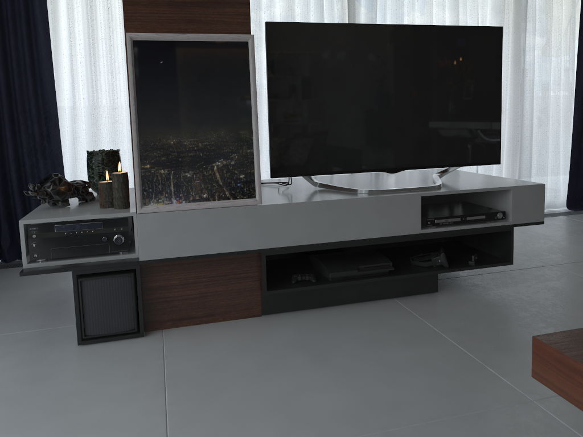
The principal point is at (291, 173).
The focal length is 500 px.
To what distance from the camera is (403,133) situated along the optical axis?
2.46m

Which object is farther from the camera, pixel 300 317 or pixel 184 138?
pixel 300 317

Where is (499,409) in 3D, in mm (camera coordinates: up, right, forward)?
(-686, 603, 1462)

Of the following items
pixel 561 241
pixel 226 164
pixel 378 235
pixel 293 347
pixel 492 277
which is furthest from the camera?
pixel 561 241

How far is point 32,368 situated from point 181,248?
0.67m

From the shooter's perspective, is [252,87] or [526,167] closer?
[252,87]

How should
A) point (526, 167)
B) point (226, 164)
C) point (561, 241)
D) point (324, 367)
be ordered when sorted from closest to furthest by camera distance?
point (324, 367) < point (226, 164) < point (561, 241) < point (526, 167)

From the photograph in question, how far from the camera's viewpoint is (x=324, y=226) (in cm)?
218

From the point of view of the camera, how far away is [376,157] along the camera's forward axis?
2.44 m

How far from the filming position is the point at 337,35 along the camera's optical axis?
2.33 meters

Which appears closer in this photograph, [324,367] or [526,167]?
[324,367]

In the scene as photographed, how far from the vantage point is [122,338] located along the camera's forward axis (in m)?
2.00

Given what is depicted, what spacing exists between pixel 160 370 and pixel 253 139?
0.94 m

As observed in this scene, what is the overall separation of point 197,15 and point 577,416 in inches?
73.4

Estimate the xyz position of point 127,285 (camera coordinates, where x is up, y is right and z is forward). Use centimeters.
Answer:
(-45, -65, 199)

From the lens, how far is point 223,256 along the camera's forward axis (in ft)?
7.00

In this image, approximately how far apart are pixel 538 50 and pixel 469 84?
2.12 m

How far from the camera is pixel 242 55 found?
2.06 metres

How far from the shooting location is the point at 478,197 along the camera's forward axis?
8.77 feet

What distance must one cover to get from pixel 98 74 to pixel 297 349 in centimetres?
234

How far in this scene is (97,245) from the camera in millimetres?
1999

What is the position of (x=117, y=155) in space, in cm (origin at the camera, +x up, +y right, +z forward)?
(9, -88, 254)

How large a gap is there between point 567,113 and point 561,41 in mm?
610
